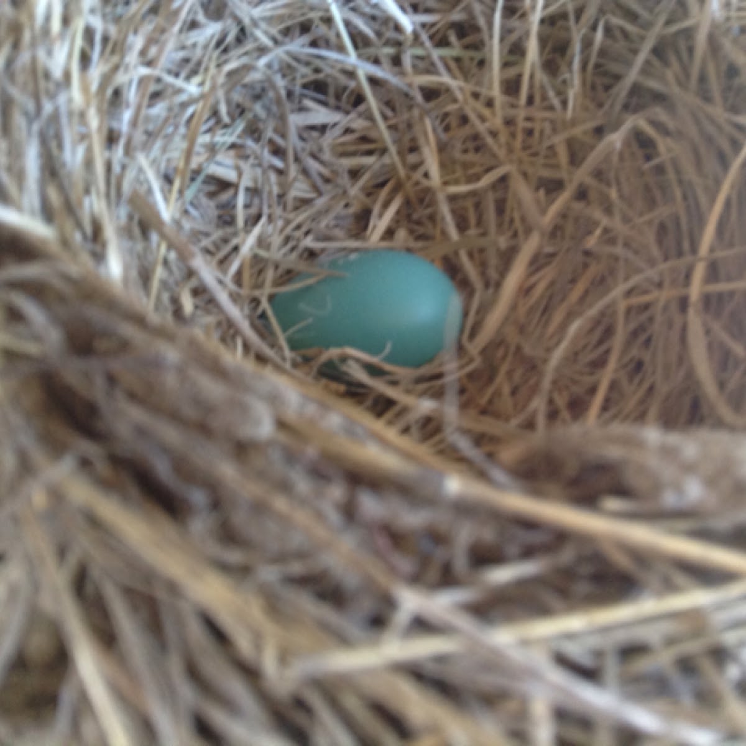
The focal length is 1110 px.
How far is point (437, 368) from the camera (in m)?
0.163
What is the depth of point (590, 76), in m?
0.169
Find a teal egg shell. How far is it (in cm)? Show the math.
Pixel: (373, 309)
Opposite edges: (272, 307), (462, 309)
Apparent size = √((462 − 272)² + (309 − 307)²) = 190 px
Physical size ≈ 2.8 cm
Distance from the camera = focal length × physical size ÷ apparent size = 1110 × 2.8 ÷ 190 = 16.4 cm
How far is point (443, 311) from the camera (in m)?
0.164
